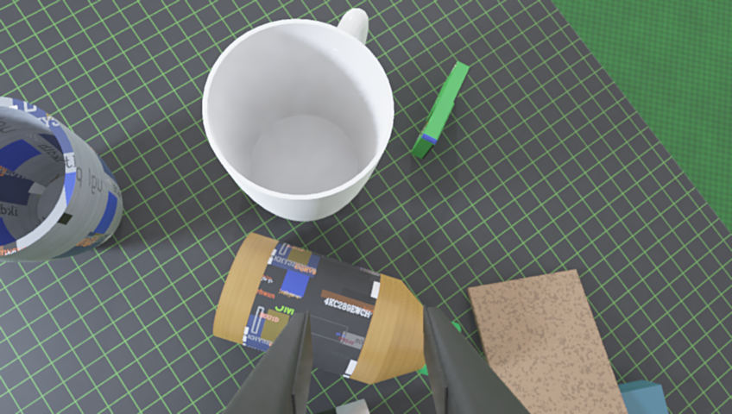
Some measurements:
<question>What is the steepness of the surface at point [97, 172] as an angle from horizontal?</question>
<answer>87°</answer>
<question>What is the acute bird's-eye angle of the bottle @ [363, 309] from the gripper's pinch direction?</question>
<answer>20°</answer>
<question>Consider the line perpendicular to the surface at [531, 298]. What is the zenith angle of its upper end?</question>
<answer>14°</answer>
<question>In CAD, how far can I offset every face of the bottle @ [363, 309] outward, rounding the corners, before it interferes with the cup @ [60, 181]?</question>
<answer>67 millimetres</answer>
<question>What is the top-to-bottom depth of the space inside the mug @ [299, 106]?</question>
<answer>96 millimetres</answer>
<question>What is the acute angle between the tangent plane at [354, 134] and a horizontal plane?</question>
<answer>83°</answer>
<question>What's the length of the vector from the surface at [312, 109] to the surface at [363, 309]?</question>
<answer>125 millimetres</answer>
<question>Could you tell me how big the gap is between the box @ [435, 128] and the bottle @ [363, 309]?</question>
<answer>77 millimetres</answer>
